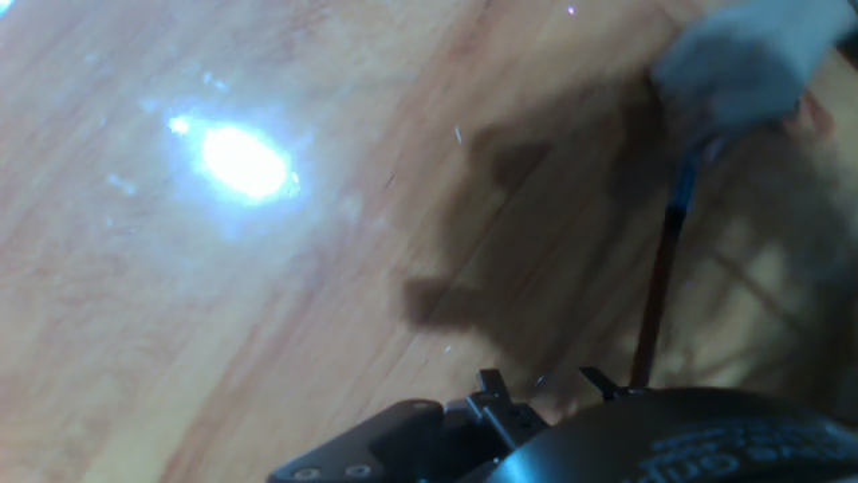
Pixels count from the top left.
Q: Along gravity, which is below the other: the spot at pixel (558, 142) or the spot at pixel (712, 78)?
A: spot at pixel (558, 142)
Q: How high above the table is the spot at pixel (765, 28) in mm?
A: 50
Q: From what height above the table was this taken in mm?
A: 330
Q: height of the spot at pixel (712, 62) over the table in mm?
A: 42
